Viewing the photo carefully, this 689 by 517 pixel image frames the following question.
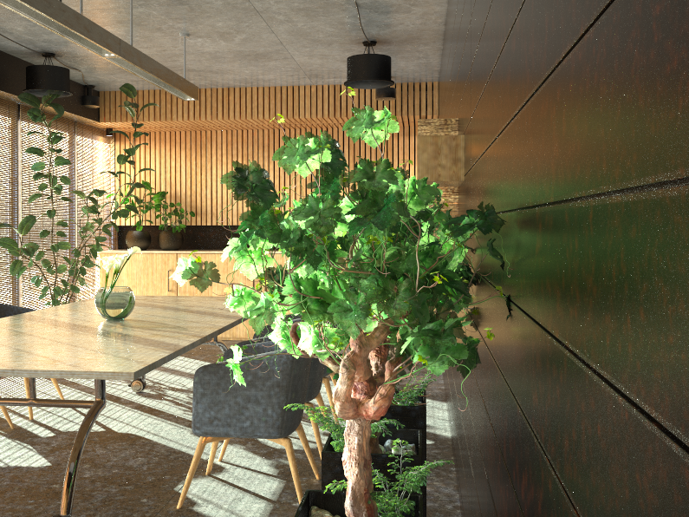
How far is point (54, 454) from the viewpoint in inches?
214

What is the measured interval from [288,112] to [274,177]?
161cm

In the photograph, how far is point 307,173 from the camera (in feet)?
6.30

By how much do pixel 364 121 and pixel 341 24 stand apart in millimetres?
5455

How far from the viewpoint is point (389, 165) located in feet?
6.00

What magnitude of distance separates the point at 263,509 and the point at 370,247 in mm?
2835

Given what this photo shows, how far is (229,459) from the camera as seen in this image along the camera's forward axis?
5.38 meters

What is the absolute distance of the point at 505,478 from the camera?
2.04 m

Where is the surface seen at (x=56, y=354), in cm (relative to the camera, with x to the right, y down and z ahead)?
(-157, 52, 414)

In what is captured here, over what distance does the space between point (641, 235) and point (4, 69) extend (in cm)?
850

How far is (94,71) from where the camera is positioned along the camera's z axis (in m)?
9.10

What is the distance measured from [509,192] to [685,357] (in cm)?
131

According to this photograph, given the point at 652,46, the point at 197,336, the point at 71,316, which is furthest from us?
the point at 71,316

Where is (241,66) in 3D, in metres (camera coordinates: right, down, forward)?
(-1.21, -2.25, 8.89)

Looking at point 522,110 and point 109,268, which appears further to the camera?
point 109,268

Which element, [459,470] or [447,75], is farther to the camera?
[447,75]

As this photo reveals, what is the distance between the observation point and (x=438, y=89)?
9.97 m

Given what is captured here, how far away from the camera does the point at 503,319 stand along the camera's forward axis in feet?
6.78

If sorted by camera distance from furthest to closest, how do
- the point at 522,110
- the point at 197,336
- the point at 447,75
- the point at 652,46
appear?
the point at 447,75 → the point at 197,336 → the point at 522,110 → the point at 652,46

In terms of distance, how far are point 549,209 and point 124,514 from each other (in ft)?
12.2

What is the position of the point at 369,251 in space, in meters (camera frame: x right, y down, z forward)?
(0.07, -0.02, 2.07)

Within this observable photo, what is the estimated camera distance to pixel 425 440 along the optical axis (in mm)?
3170

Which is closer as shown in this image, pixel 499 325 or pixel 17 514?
pixel 499 325
